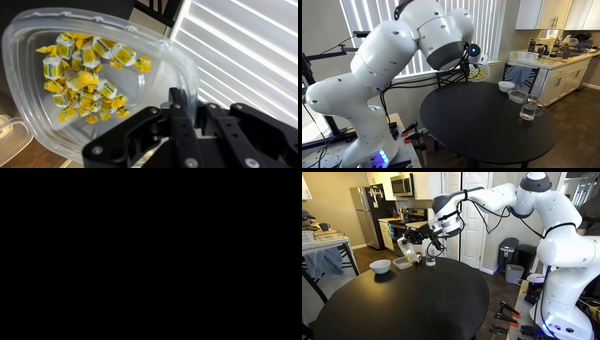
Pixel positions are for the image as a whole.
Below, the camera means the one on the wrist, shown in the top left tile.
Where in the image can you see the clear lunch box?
[152,77]

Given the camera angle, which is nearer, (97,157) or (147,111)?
(97,157)

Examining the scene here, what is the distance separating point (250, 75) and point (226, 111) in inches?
28.38

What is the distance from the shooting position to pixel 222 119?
4.09 inches

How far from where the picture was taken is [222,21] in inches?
26.30

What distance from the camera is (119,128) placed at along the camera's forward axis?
10.2cm

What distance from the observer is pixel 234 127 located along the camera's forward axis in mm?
96

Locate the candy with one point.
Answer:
(86, 79)

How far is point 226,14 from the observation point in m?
0.642

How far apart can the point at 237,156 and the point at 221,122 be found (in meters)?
0.029

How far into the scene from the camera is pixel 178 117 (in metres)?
0.110

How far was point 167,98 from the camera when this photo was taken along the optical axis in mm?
199

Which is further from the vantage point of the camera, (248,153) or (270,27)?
(270,27)

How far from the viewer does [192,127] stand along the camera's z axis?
0.315 feet

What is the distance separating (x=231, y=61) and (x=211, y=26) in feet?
0.571

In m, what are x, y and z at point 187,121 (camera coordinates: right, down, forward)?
(0.022, 0.022, 0.101)

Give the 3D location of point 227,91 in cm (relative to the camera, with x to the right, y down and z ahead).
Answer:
(39.6, 3.4, 86.9)

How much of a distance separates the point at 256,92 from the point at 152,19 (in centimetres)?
59.7
